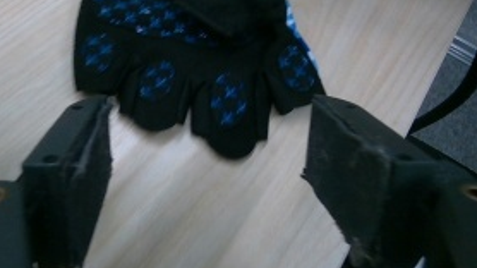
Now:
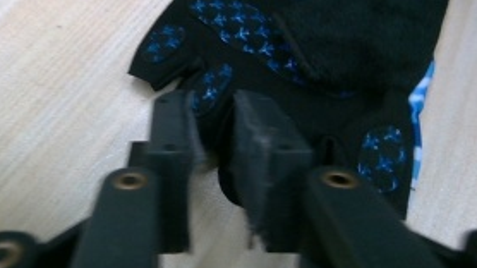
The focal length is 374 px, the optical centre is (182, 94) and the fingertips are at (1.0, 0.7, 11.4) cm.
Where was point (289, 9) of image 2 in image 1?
out of view
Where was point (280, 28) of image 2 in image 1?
[186, 9]
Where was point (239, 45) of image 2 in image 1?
[156, 33]
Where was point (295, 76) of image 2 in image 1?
[210, 41]
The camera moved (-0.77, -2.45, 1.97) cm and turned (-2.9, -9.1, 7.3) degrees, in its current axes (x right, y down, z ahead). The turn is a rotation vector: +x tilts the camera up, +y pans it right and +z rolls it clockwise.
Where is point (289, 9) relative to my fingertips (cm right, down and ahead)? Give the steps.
In image 1: out of view, so can't triangulate
Depth ≈ 11.9 cm
Right of the camera = (x - centre x) · depth / focal length = (289 - 182) · 11.9 / 374 = 3.4 cm
Down from the camera = (y - centre y) · depth / focal length = (9 - 94) · 11.9 / 374 = -2.7 cm
From the fingertips = (right, down, depth) - fingertips = (3.4, -2.7, 11.9) - (1.0, 0.7, 11.4) = (2.4, -3.4, 0.5) cm
Between the fingers? no
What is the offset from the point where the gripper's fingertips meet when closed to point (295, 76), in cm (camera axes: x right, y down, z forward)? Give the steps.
In image 1: (210, 41)
Lens distortion: small
Without the rotation = (210, 41) rotated by (2.9, 9.1, -7.3) degrees = (263, 13)
Shift in y = 13 - 76 = -63 px
Pixels from centre = 13 - 94 = -81 px
Depth = (focal length · move down - pixels from centre · move ahead) / shift = (374 · (-2.45) - (-81) · 1.97) / (-63) = (-916.3 - (-159.57)) / (-63) = -756.73 / (-63) = 12.0 cm
Right of the camera = (x - centre x) · depth / focal length = (295 - 182) · 12.0 / 374 = 3.6 cm
Down from the camera = (y - centre y) · depth / focal length = (76 - 94) · 12.0 / 374 = -0.6 cm
From the fingertips = (right, down, depth) - fingertips = (3.6, -0.6, 12.0) - (1.0, 0.7, 11.4) = (2.6, -1.3, 0.6) cm
Between the fingers? maybe
